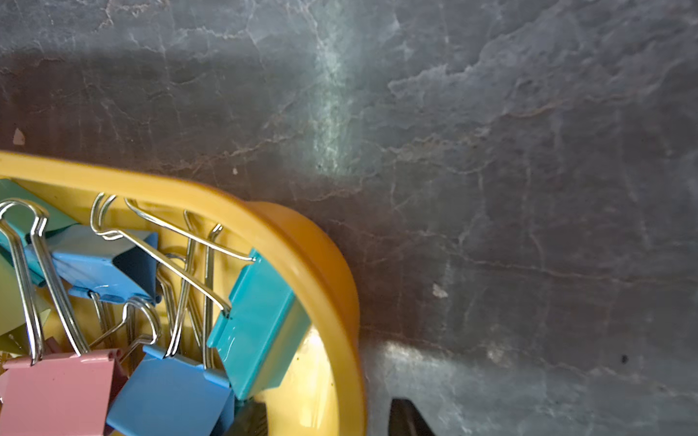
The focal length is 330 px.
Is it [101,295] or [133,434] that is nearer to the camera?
[133,434]

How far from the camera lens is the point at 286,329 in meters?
0.113

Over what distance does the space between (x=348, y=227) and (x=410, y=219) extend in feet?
0.080

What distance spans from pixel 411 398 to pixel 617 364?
0.072 m

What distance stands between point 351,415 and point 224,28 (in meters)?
0.139

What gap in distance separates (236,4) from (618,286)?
17.0cm

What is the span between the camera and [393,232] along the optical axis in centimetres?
12.9

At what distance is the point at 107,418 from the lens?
125mm

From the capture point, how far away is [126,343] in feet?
0.494

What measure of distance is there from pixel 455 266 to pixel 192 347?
12.0 cm

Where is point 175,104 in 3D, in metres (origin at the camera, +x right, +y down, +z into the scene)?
(-0.077, -0.046, 0.141)

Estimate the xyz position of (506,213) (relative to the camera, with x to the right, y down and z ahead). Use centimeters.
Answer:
(5.5, -0.1, 12.1)

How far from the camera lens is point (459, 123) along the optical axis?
121 mm

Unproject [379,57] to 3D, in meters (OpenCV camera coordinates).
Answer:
(0.011, -0.054, 0.124)

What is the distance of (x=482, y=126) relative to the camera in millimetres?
120

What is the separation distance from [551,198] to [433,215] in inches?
1.51

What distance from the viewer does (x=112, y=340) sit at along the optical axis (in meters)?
0.151

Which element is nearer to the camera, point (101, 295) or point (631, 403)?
point (631, 403)

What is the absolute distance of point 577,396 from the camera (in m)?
0.122

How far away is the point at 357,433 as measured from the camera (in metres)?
0.069
